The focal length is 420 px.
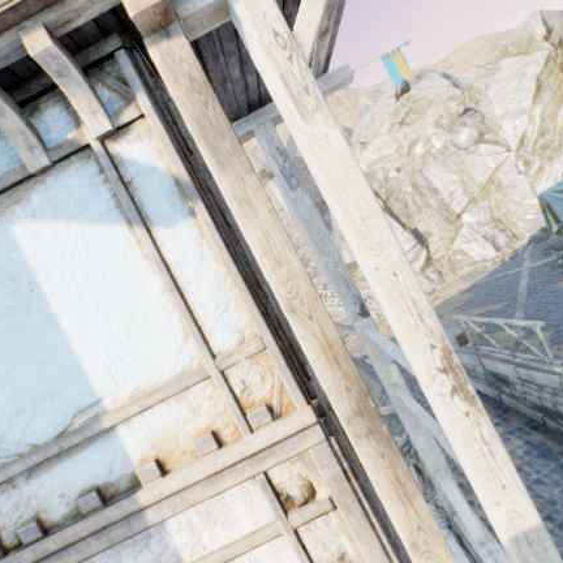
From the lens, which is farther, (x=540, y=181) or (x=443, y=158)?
(x=443, y=158)

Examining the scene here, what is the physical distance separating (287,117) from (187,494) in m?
2.64

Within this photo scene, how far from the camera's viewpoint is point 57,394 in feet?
9.54

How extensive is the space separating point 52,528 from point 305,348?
7.35 ft

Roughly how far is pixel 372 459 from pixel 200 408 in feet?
3.92

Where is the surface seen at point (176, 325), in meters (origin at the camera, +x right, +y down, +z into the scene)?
(-0.74, 0.30, 2.89)

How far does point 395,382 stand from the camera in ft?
18.1

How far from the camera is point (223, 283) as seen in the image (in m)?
2.87

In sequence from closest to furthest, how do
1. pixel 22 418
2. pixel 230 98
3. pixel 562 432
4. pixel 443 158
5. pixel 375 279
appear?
pixel 375 279 → pixel 22 418 → pixel 230 98 → pixel 562 432 → pixel 443 158

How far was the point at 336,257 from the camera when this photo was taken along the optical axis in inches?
213

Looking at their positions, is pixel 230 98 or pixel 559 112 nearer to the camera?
pixel 230 98

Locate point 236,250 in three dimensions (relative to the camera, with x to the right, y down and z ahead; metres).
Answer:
(-0.32, -0.22, 2.89)

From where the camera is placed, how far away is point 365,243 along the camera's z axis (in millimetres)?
2680

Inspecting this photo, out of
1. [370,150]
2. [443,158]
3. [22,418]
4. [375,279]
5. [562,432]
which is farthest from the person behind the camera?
[370,150]

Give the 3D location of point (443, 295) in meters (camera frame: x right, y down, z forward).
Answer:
(7.63, 0.61, 20.09)

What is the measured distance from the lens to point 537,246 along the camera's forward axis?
20.1 meters

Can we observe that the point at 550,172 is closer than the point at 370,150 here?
Yes

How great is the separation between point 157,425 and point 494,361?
1079 cm

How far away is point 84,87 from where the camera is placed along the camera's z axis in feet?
8.53

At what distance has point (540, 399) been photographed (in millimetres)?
10574

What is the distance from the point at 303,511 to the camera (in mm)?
2930

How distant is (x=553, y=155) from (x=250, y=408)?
107ft

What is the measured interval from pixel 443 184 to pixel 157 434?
114 ft
